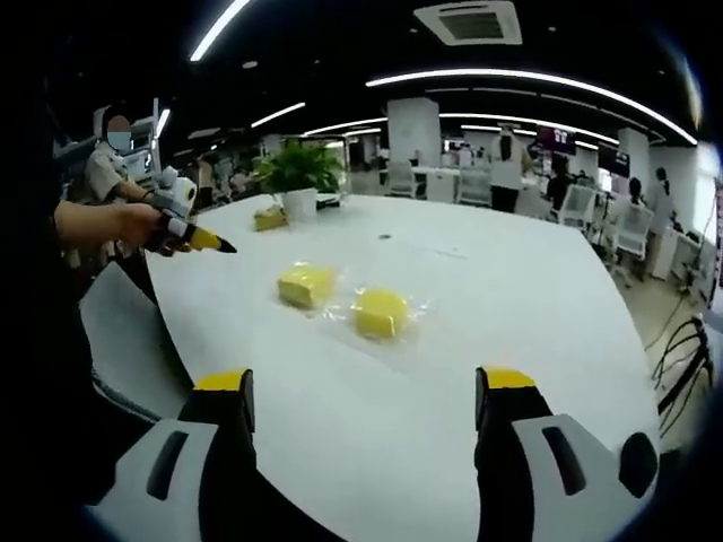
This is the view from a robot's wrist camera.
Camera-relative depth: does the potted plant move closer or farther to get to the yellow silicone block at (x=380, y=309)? Closer.
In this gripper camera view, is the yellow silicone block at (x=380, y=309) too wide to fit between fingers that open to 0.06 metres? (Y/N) Y.
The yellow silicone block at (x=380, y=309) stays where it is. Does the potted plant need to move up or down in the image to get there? Down.
